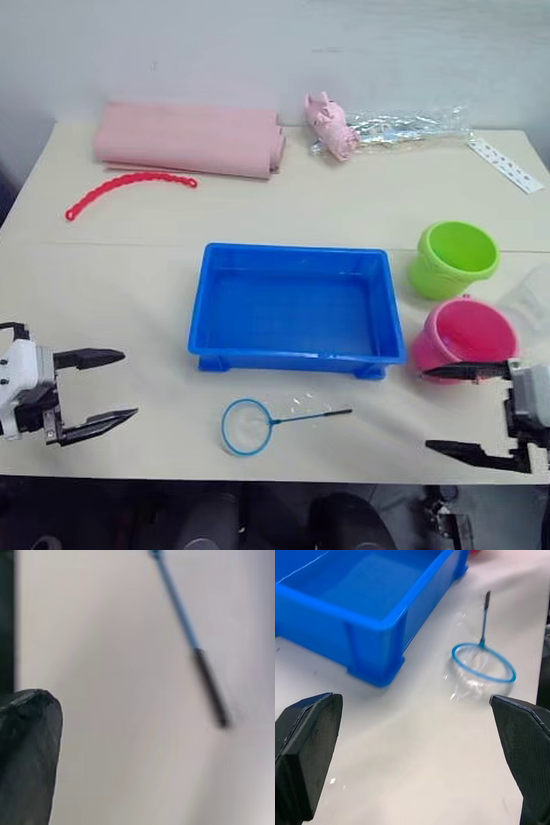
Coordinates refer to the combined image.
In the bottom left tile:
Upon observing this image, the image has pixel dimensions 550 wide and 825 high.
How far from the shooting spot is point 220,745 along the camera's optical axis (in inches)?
9.45

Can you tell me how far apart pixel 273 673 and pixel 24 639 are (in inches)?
4.99

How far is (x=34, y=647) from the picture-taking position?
26.7 cm

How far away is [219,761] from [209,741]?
10 millimetres

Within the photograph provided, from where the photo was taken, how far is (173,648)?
261mm

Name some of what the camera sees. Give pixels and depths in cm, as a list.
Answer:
- handle [211,686]: 25.2 cm

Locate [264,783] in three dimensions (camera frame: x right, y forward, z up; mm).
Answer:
(58, 231, -43)

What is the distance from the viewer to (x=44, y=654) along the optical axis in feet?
0.870

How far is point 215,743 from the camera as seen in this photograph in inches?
9.48

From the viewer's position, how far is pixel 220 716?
245 mm

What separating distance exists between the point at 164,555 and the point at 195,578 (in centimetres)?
2.3

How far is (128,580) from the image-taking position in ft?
0.915

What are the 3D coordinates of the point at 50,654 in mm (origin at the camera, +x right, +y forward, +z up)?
(-43, 265, 17)

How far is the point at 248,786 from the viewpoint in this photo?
0.760 feet

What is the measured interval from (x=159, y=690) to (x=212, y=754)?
4.1 centimetres
